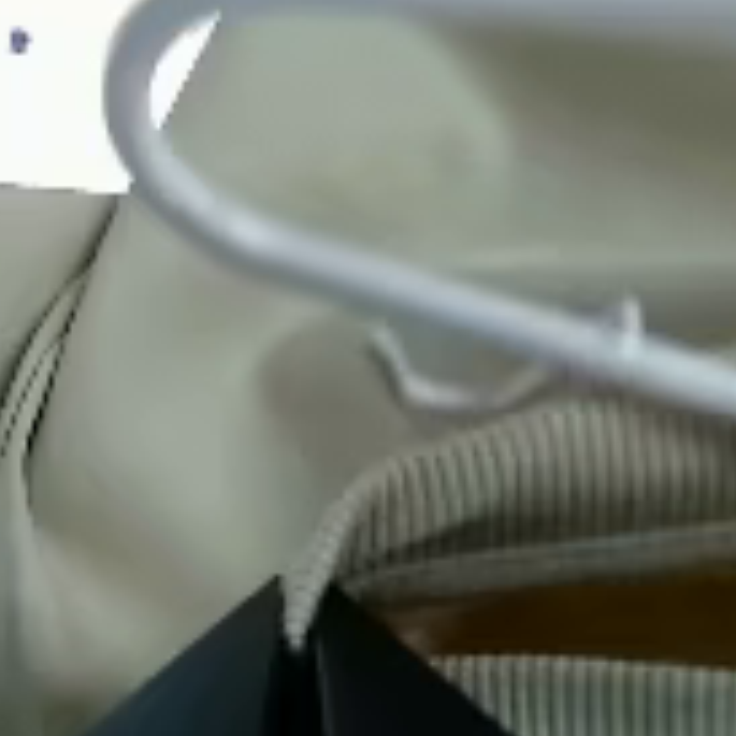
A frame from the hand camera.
[request] So how far away from us is the spot at pixel 34,61 in this picture (cm)? Leave out the unit.
[reply] 36.5
[request] What is the depth value of the spot at pixel 8,99 (cm)? Leave out the unit.
[reply] 36.2
[request] How far off is the spot at pixel 56,18 from whoever took this picture (cm)? Leave out the unit.
[reply] 36.7
[request] Guess how far the spot at pixel 18,77 is from the lens. Answer in cm. Leave out the unit.
[reply] 36.4
[request] How much distance lies between the spot at pixel 34,61 and the spot at pixel 18,77, point to point (cm)? Leave out the unit.
[reply] 0.7
